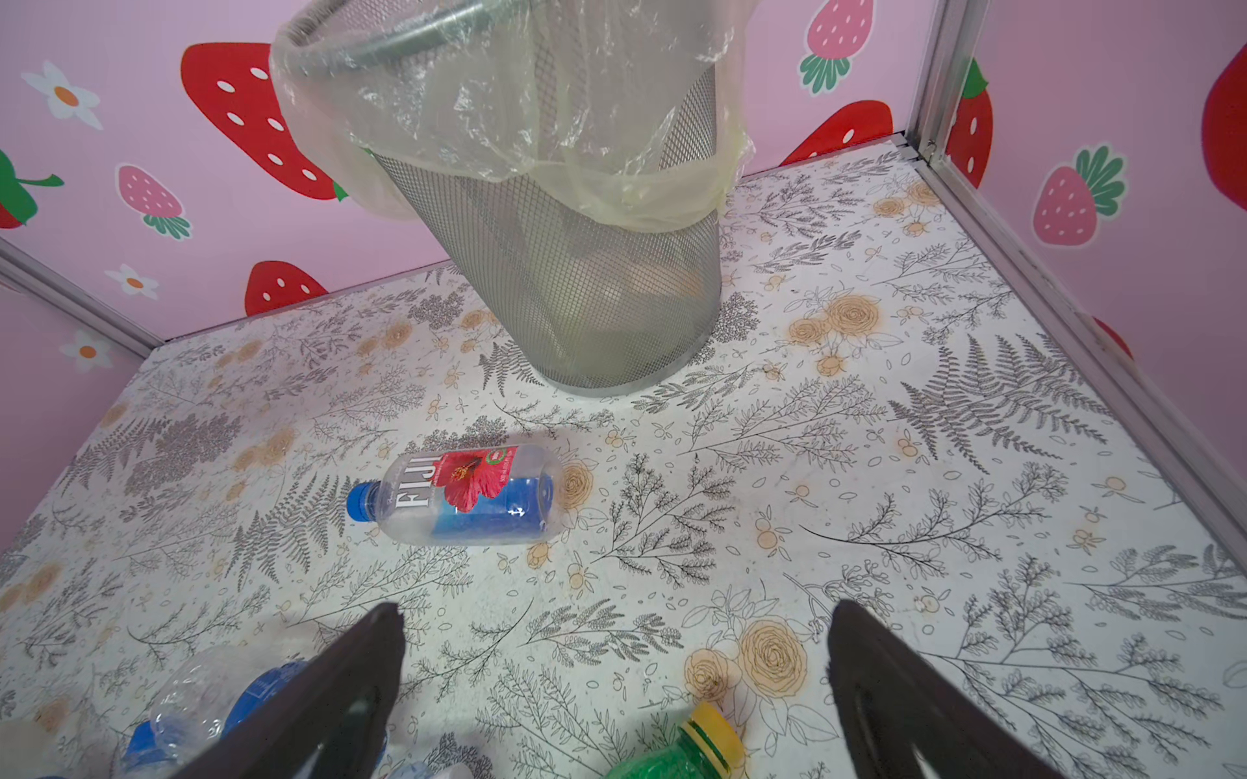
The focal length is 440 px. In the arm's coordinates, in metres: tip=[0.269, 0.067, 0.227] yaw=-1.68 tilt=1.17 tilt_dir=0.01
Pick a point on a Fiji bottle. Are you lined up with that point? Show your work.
Fiji bottle: pixel (478, 496)
Spot straight below the gripper: (709, 714)
Gap right in the image ≈ -0.143 m
Gap up in the image ≈ 0.116 m
Image right, in the arm's axes = (cos(yaw), sin(yaw)) = (cos(-1.68), sin(-1.68)) = (-0.109, -0.994)
Image up, in the arm's axes = (-sin(yaw), cos(yaw)) = (0.994, -0.109)
Move = gap right · image right + gap up · image up = -0.143 · (-0.109, -0.994) + 0.116 · (0.994, -0.109) = (0.131, 0.129) m
New position = tip + move = (0.269, 0.067) + (0.131, 0.129) = (0.400, 0.196) m
Distance to move = √(0.131² + 0.129²) = 0.184 m
Lined up (within 0.02 m)? 0.184 ≥ 0.02, so no
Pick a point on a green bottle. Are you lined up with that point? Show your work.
Green bottle: pixel (703, 753)
Spot straight below the gripper: (709, 714)
Gap right in the image ≈ -0.004 m
Gap up in the image ≈ -0.016 m
Image right, in the arm's axes = (cos(yaw), sin(yaw)) = (cos(-1.68), sin(-1.68)) = (-0.109, -0.994)
Image up, in the arm's axes = (-sin(yaw), cos(yaw)) = (0.994, -0.109)
Move = gap right · image right + gap up · image up = -0.004 · (-0.109, -0.994) + (-0.016) · (0.994, -0.109) = (-0.015, 0.006) m
New position = tip + move = (0.269, 0.067) + (-0.015, 0.006) = (0.254, 0.073) m
Distance to move = √((-0.015)² + 0.006²) = 0.016 m
Lined up (within 0.02 m)? 0.016 < 0.02, so yes
